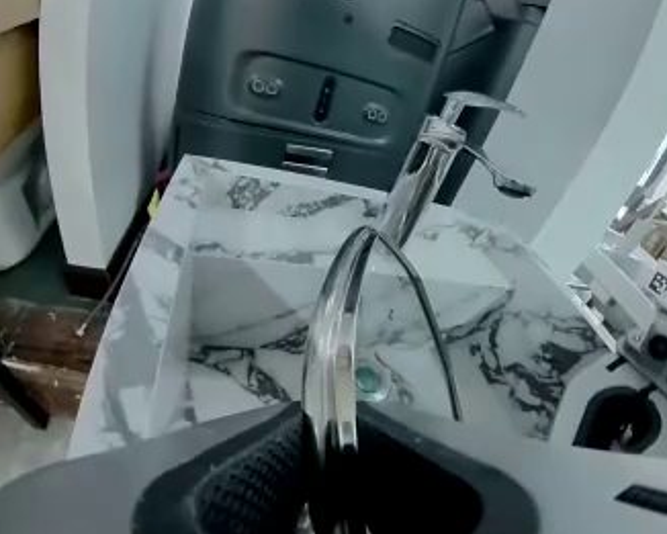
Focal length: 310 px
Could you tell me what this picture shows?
A gripper's view of a white, grey-veined basin with a shiny tap, with a dark grey appliance-like unit behind it.
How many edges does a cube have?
A cube has twelve edges.
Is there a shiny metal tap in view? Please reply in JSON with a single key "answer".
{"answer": "yes"}
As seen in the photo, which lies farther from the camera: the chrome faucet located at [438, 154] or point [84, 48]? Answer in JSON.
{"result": "point [84, 48]"}
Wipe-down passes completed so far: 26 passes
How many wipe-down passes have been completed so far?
26 passes
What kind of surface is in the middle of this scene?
It is a white surface with dark grey marble-like veining.
